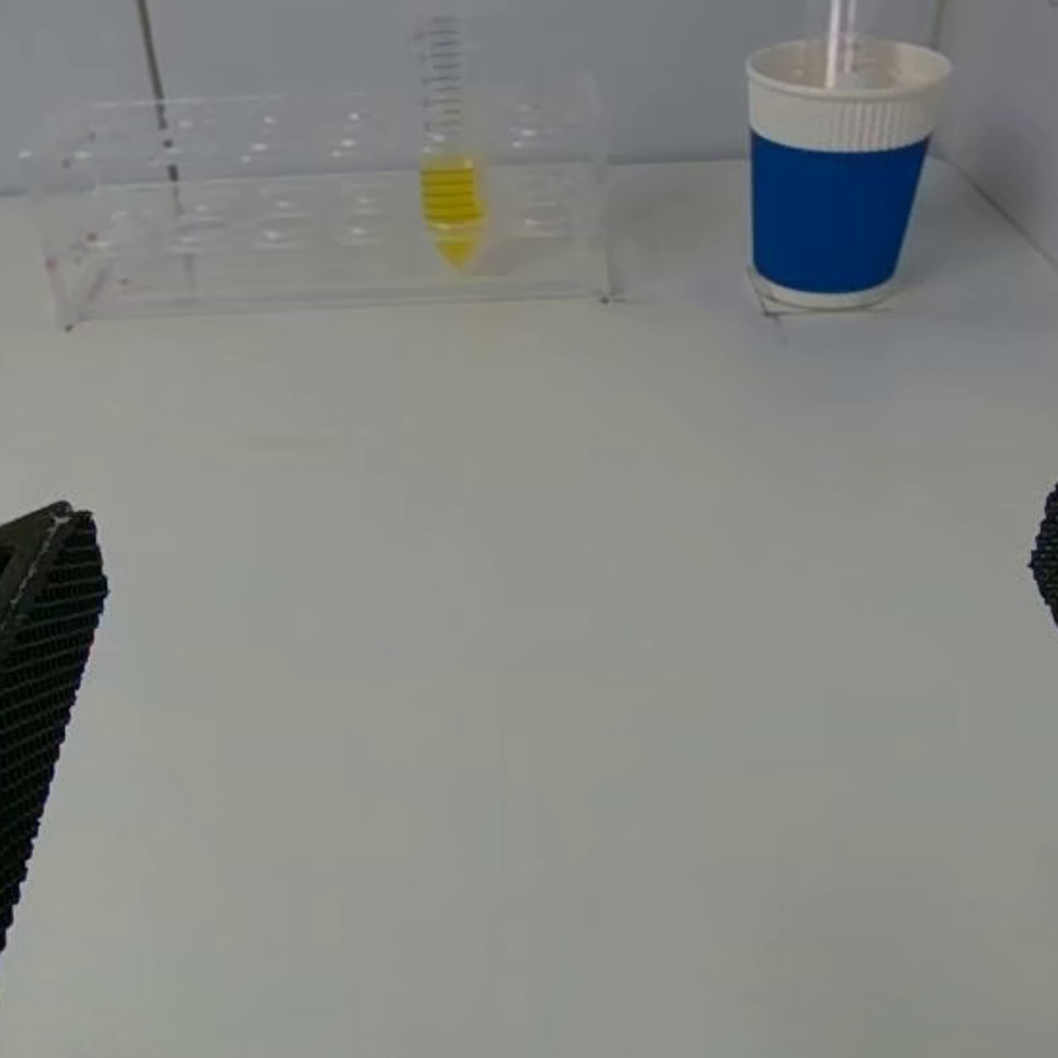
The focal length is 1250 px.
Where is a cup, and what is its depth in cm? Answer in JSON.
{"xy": [842, 104], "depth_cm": 45.3}
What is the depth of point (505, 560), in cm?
38.3
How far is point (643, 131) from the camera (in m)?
0.667
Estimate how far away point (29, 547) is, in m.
0.116
